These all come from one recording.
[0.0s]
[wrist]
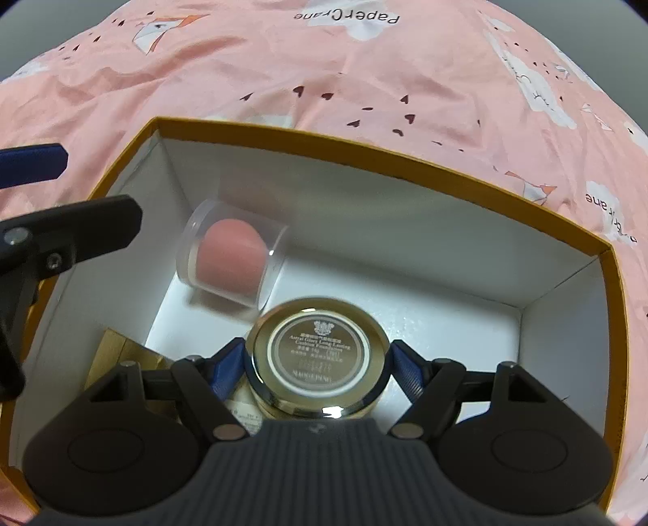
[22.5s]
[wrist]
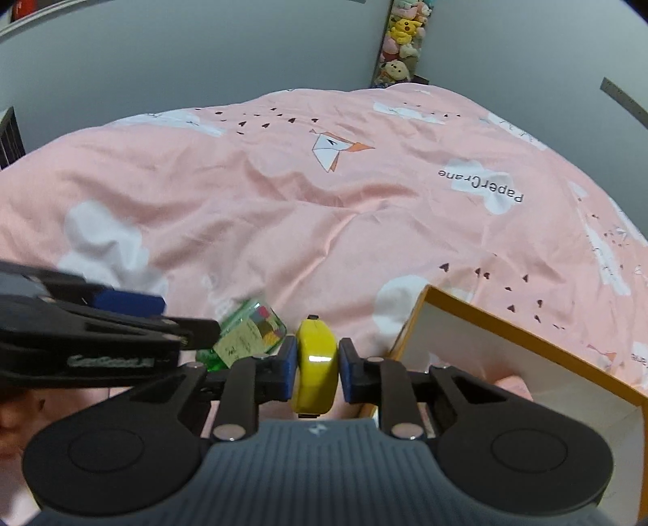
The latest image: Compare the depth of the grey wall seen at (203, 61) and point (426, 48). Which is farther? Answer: Point (426, 48)
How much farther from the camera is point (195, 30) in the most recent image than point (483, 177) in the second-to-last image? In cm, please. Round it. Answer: 63 cm
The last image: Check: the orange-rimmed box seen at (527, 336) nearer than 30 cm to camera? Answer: Yes
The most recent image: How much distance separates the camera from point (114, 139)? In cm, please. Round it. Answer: 25 cm
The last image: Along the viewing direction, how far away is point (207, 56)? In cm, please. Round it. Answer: 100 cm
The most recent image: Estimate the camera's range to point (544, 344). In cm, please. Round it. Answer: 19 cm
